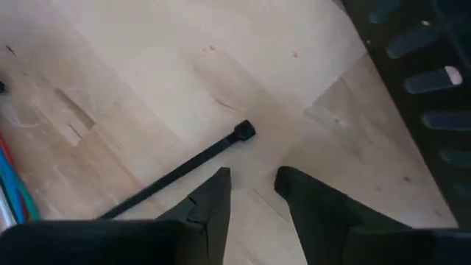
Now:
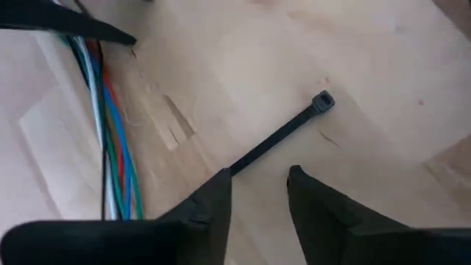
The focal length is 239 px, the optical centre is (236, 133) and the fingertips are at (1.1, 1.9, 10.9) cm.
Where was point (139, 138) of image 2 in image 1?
[38, 139]
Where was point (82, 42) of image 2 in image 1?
out of view
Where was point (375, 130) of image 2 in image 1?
[262, 88]
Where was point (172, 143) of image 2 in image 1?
[74, 137]
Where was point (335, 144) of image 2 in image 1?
[232, 108]
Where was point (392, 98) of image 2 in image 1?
[271, 54]
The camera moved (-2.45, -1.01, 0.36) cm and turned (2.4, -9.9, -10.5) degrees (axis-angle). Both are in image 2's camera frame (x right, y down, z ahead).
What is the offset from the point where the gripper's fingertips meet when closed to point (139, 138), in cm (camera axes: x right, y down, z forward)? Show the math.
In image 1: (38, 139)
Lens distortion: small
Corrected for the turn = (38, 139) rotated by (-2.4, 9.9, 10.5) degrees = (100, 119)
Parallax in x = 100 − 139 = -39 px
Pixels from centre = 100 − 236 = -136 px
Depth = (focal length × move right − pixels from centre × move ahead) / parallax = (239 × (-2.45) − (-136) × 0.36) / (-39) = (-585.55 − (-48.96)) / (-39) = -536.59 / (-39) = 13.8 cm
Right of the camera = (x − centre x) × depth / focal length = (139 − 236) × 13.8 / 239 = -5.6 cm
Down from the camera = (y − centre y) × depth / focal length = (138 − 133) × 13.8 / 239 = 0.3 cm
From the fingertips = (right, down, depth) − fingertips = (-5.6, 0.3, 13.8) − (1.1, 1.9, 10.9) = (-6.7, -1.6, 2.9) cm
Would closing now pinch that exact spot? no
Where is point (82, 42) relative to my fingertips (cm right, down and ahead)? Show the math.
In image 1: out of view, so can't triangulate
Depth by eye ≈ 13.8 cm
Right of the camera ≈ -9.0 cm
Down from the camera ≈ -5.4 cm
From the fingertips = (right, down, depth) − fingertips = (-9.0, -5.4, 13.8) − (1.1, 1.9, 10.9) = (-10.1, -7.3, 2.9) cm
Would closing now pinch that exact spot? no
